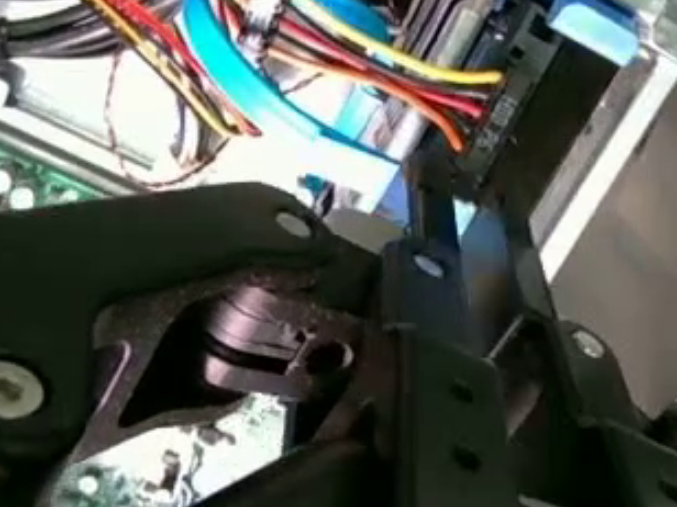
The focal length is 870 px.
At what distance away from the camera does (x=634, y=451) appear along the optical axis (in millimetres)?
97

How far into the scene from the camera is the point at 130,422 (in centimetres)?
11.4

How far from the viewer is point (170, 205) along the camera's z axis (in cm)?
10.6

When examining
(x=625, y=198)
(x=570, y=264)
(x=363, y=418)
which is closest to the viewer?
(x=363, y=418)

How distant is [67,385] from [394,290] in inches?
1.94

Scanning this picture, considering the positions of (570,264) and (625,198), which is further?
(570,264)

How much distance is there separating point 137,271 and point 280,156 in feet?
0.776

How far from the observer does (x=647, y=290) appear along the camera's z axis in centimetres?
26.2

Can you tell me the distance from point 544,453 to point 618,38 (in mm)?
85

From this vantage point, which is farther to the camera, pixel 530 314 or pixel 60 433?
pixel 530 314

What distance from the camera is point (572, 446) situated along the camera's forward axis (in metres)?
0.105

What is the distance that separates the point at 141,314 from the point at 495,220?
0.076m

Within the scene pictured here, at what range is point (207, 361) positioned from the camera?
0.379 ft

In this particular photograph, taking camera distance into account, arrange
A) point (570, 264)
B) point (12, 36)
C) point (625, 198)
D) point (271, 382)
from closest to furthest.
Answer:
point (271, 382)
point (12, 36)
point (625, 198)
point (570, 264)

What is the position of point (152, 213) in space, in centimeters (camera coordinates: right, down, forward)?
(-2.1, -0.4, 10.3)

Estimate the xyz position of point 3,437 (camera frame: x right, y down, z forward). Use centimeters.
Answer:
(-2.5, 1.4, 6.7)

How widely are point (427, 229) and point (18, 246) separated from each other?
66 millimetres

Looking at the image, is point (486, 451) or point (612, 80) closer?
point (486, 451)

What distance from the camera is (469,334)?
111mm

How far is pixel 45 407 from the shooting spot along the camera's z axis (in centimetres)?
7.2

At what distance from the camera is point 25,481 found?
69 mm

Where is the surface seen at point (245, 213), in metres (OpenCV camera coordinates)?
(-0.012, -0.005, 0.112)
